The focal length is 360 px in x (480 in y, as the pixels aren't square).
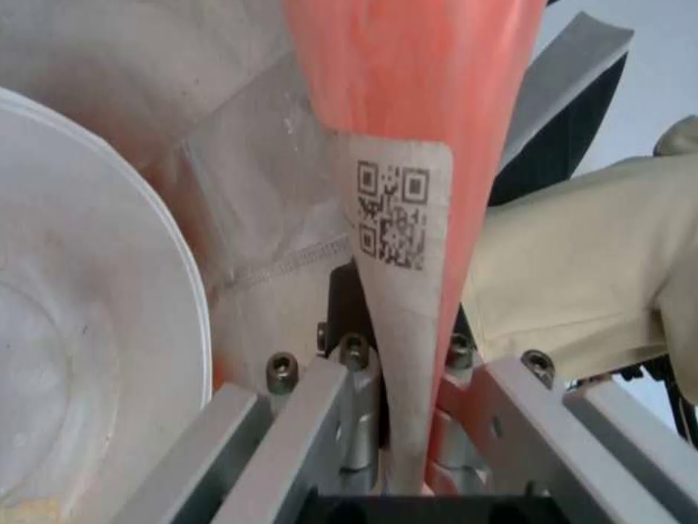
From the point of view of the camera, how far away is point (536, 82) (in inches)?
51.15

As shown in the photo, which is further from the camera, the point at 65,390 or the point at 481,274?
the point at 481,274

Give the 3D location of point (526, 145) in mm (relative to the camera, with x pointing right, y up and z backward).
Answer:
(633, 313, -1267)

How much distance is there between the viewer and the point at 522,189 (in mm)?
1450

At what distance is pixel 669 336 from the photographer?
0.618 m

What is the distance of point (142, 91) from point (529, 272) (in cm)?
73.7

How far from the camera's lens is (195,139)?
11.29 inches

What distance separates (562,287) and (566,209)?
12.4 centimetres

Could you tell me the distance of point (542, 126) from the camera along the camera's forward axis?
3.959 ft

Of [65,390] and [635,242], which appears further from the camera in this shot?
[635,242]

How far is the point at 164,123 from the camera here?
27.6 cm

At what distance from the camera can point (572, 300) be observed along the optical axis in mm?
700

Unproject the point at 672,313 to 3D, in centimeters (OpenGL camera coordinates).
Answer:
(56.7, -6.8, -61.6)

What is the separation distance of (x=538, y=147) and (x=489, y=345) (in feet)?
2.580

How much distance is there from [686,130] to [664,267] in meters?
0.228

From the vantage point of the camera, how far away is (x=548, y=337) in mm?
718

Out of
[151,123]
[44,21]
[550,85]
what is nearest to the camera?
[44,21]

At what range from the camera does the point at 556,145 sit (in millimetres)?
1292

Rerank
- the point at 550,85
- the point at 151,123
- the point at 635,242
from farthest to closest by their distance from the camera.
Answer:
the point at 550,85 > the point at 635,242 > the point at 151,123

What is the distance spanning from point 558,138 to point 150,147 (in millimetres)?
1361

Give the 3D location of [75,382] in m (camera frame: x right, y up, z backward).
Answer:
(-0.228, -0.075, -0.298)

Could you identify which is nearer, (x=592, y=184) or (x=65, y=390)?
(x=65, y=390)

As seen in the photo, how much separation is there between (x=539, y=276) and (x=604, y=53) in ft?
2.380
